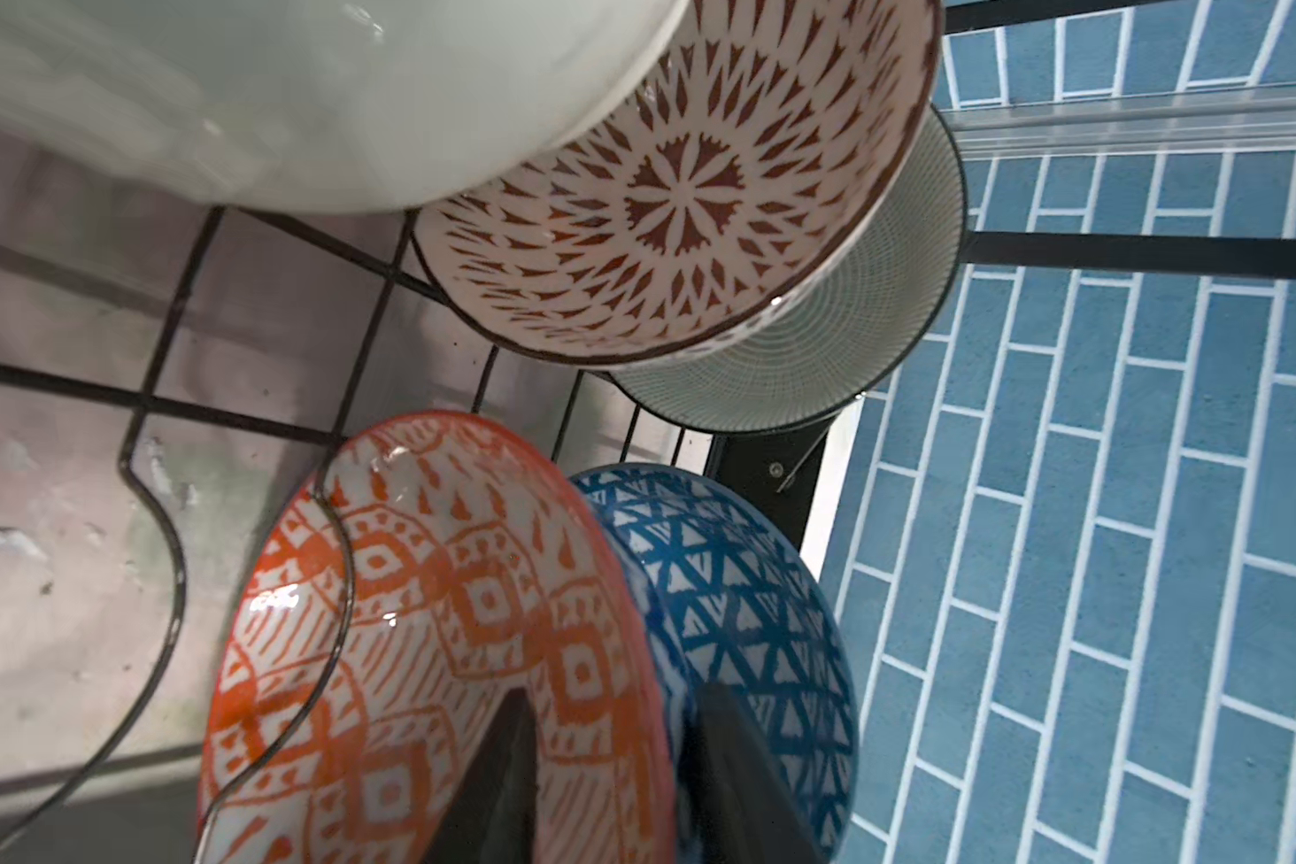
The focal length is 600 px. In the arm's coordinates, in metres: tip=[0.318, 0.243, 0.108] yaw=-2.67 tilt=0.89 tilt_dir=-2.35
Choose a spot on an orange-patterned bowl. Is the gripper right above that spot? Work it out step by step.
Orange-patterned bowl: at (405, 627)
Where the gripper would land: (404, 571)
Offset right in the image ~ -0.001 m
Offset up in the image ~ -0.013 m
Image right, in the arm's axes = (cos(yaw), sin(yaw)) = (cos(-2.67), sin(-2.67)) = (-0.891, -0.454)
Image up, in the arm's axes = (-sin(yaw), cos(yaw)) = (0.454, -0.891)
Move = offset right * image right + offset up * image up = -0.001 * (-0.891, -0.454) + (-0.013) * (0.454, -0.891) = (-0.005, 0.012) m
Target = tip + move = (0.318, 0.243) + (-0.005, 0.012) = (0.313, 0.255) m
Length of the move = sqrt((-0.005)**2 + 0.012**2) = 0.013 m
Lined up (within 0.02 m)? 0.013 < 0.02, so yes
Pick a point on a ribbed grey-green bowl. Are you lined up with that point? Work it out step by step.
Ribbed grey-green bowl: at (829, 335)
Where the gripper would land: (404, 571)
Offset right in the image ~ 0.109 m
Offset up in the image ~ 0.042 m
Image right, in the arm's axes = (cos(yaw), sin(yaw)) = (cos(-2.67), sin(-2.67)) = (-0.891, -0.454)
Image up, in the arm's axes = (-sin(yaw), cos(yaw)) = (0.454, -0.891)
Move = offset right * image right + offset up * image up = 0.109 * (-0.891, -0.454) + 0.042 * (0.454, -0.891) = (-0.078, -0.087) m
Target = tip + move = (0.318, 0.243) + (-0.078, -0.087) = (0.240, 0.156) m
Length of the move = sqrt((-0.078)**2 + (-0.087)**2) = 0.117 m
Lined up (within 0.02 m)? 0.117 >= 0.02, so no
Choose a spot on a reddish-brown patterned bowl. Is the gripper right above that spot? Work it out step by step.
Reddish-brown patterned bowl: at (692, 189)
Where the gripper would land: (404, 571)
Offset right in the image ~ 0.079 m
Offset up in the image ~ 0.080 m
Image right, in the arm's axes = (cos(yaw), sin(yaw)) = (cos(-2.67), sin(-2.67)) = (-0.891, -0.454)
Image up, in the arm's axes = (-sin(yaw), cos(yaw)) = (0.454, -0.891)
Move = offset right * image right + offset up * image up = 0.079 * (-0.891, -0.454) + 0.080 * (0.454, -0.891) = (-0.034, -0.107) m
Target = tip + move = (0.318, 0.243) + (-0.034, -0.107) = (0.284, 0.136) m
Length of the move = sqrt((-0.034)**2 + (-0.107)**2) = 0.112 m
Lined up (within 0.02 m)? 0.112 >= 0.02, so no
